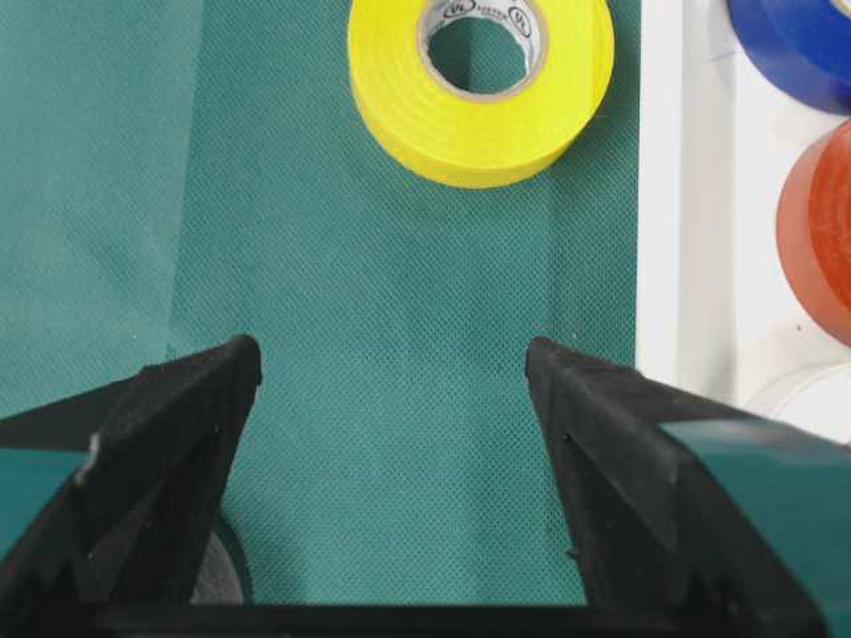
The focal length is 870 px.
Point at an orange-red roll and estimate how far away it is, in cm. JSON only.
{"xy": [814, 213], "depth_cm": 23.2}
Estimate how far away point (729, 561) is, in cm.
8.1
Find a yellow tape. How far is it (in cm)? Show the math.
Position in the image: (459, 138)
Edges: (354, 94), (604, 94)
Size in pixels = 604 - 354 = 250 px
Real size: about 6.9 cm
Distance = focal length * real size / size in pixels = 870 * 6.9 / 250 = 24.0 cm
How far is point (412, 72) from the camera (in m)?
0.24
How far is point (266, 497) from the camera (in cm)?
23.9
